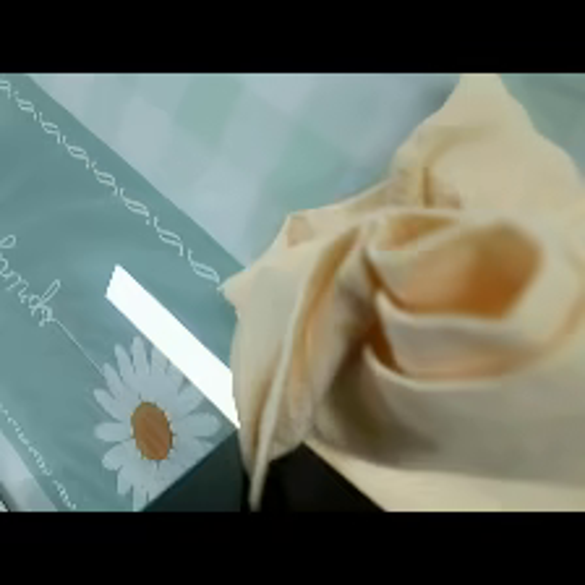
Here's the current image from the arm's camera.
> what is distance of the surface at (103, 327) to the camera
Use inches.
approximately 17.4in
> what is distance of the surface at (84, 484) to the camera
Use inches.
approximately 18.7in
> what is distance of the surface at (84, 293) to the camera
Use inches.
approximately 17.8in
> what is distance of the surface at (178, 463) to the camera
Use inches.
approximately 15.8in
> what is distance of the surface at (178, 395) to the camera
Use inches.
approximately 15.7in
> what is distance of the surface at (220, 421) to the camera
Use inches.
approximately 14.8in
